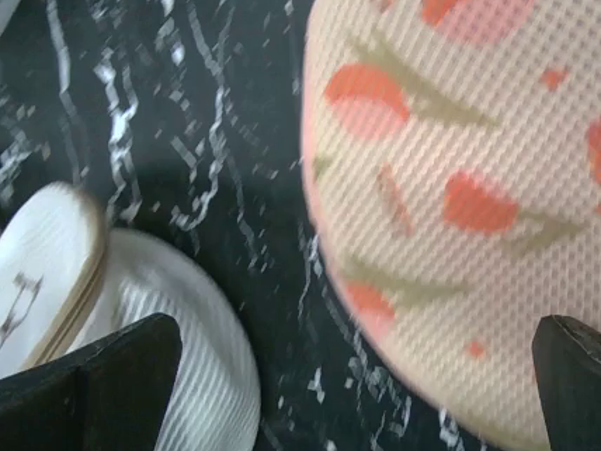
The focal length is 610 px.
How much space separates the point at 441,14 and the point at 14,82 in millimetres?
304

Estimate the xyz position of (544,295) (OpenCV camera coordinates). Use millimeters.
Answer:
(66, 19, 156)

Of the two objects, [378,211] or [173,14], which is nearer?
[378,211]

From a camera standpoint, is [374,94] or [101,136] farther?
[101,136]

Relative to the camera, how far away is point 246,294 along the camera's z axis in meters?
0.301

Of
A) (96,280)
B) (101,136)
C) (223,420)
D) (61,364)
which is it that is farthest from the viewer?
(101,136)

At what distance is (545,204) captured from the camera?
0.491ft

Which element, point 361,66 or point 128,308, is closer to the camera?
point 361,66

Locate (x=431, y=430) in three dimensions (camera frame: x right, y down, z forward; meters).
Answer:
(0.055, 0.086, 0.247)

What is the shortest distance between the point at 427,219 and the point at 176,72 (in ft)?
0.532

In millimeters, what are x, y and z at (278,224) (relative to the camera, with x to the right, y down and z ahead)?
(-9, 0, 274)

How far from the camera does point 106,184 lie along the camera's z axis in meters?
0.352

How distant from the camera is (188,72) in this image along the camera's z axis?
284 millimetres

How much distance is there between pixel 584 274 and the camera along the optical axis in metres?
0.146

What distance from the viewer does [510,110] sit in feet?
0.491

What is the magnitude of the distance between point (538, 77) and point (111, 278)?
0.641 ft

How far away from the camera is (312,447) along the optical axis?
0.301 metres

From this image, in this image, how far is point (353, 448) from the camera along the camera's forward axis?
0.924 ft

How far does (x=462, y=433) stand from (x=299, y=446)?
0.328 ft

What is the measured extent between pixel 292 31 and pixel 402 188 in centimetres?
9.5

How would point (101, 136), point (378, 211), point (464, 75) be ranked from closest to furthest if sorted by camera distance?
point (464, 75), point (378, 211), point (101, 136)

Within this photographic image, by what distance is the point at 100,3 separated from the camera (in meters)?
0.311

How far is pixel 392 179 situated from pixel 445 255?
27mm
